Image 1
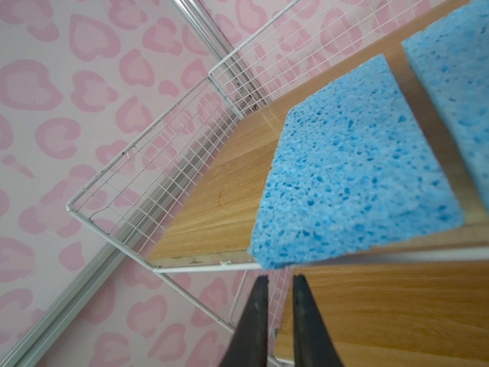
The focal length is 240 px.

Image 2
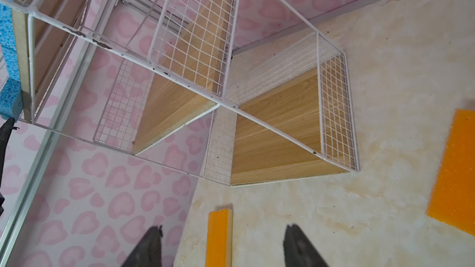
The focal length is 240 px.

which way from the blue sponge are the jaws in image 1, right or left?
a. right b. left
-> b. left
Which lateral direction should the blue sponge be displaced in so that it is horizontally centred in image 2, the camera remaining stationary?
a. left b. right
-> b. right
